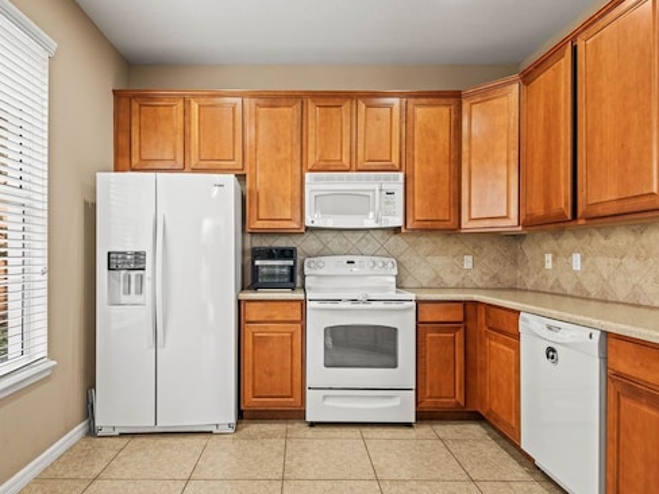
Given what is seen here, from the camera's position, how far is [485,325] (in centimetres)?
299

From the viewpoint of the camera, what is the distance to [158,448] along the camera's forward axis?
2594 mm

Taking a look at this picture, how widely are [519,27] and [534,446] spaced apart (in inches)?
105

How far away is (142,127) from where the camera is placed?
3292mm

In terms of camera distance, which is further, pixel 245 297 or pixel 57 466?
pixel 245 297

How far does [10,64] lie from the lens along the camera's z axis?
2.04 m

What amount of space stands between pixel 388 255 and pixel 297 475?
1913 millimetres

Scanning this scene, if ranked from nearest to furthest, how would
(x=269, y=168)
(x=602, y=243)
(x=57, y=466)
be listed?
(x=57, y=466), (x=602, y=243), (x=269, y=168)

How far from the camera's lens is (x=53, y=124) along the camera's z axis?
2.39m

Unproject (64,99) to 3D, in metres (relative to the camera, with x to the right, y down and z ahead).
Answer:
(-1.56, -0.87, 2.51)

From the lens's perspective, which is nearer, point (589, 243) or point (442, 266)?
point (589, 243)

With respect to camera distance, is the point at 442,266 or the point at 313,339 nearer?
the point at 313,339

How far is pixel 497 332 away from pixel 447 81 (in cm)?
212

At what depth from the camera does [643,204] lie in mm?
2021

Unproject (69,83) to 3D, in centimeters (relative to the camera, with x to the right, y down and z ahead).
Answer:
(-156, -98, 257)

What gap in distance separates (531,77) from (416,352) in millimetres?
1944

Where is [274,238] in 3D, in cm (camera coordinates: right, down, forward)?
(-46, -7, 363)

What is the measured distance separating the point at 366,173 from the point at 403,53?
978 mm

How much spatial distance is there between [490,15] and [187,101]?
7.21ft

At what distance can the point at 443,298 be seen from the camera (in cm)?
312

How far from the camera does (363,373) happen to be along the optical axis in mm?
3026

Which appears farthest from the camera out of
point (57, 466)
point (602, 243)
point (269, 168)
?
point (269, 168)

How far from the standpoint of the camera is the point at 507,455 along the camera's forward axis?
264 cm
